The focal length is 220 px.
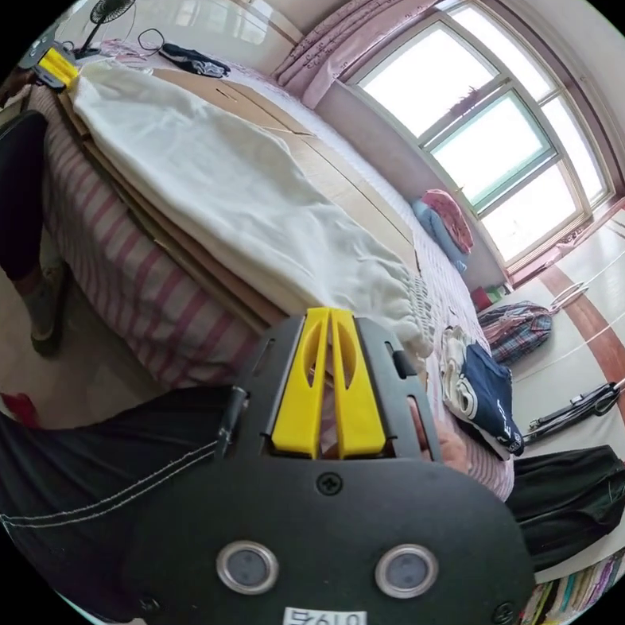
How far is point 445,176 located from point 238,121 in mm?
3665

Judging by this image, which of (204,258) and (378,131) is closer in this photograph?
(204,258)

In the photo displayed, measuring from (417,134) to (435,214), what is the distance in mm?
1750

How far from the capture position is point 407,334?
0.50 metres

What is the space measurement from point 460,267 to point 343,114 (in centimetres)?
292.2

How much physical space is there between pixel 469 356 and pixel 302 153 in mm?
1265

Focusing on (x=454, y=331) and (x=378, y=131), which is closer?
(x=454, y=331)

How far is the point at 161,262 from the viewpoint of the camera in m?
0.33

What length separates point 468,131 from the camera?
2.42 metres

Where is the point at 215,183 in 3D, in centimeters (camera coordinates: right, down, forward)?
(-22.8, -29.5, 44.3)

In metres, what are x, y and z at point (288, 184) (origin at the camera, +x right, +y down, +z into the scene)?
(-0.080, -0.398, 0.637)

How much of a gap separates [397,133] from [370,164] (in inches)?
27.10

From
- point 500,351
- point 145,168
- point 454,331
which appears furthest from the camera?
point 500,351

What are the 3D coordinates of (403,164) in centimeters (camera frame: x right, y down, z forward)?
(136.7, -227.6, 282.4)

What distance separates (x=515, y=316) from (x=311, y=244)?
3252mm

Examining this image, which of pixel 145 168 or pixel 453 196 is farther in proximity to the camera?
pixel 453 196

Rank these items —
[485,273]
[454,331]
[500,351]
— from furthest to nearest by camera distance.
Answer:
[485,273]
[500,351]
[454,331]

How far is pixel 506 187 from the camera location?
2.60 metres

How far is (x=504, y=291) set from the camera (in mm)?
3169

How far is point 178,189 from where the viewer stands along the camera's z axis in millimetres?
362

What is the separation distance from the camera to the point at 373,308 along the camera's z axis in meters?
0.54

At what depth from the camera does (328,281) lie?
1.601ft

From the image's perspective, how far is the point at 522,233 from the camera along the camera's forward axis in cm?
297.3
